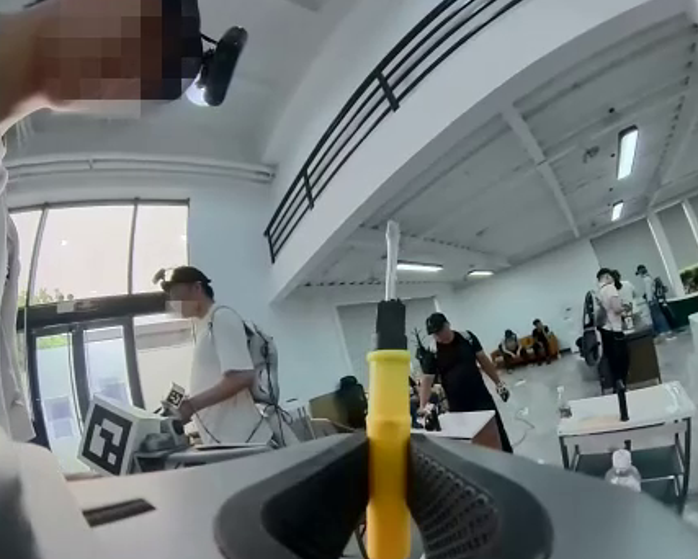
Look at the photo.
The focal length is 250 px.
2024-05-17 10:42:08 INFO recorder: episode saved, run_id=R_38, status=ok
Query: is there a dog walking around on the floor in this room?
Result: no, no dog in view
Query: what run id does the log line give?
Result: the run id in the log line is R_38.
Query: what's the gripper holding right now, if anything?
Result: a yellow and black tool with a thin shaft
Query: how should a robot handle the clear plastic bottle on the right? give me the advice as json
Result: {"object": "clear plastic bottle", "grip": "gentle, around the middle", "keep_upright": true, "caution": "don't squeeze hard, it can crumple"}
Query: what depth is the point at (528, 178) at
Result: 8.0 feet.
